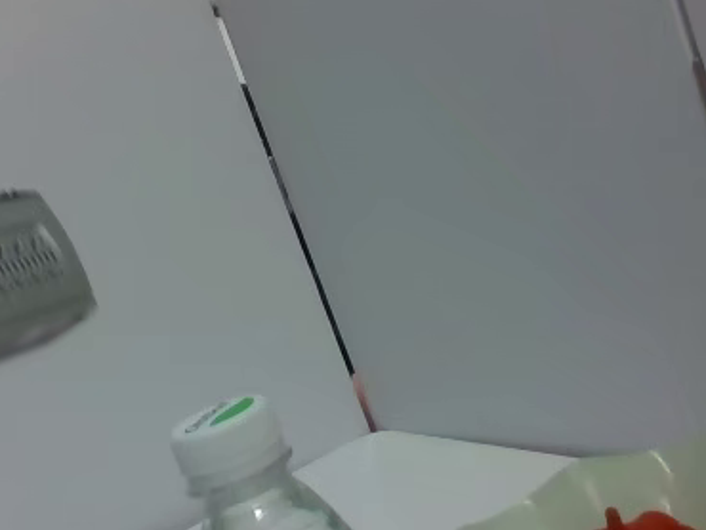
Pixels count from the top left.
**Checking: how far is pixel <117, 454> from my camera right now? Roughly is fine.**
827 millimeters

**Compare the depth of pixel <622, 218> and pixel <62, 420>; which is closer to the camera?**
pixel <622, 218>

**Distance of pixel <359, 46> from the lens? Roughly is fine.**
734 millimeters

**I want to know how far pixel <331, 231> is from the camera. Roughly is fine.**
851 millimeters

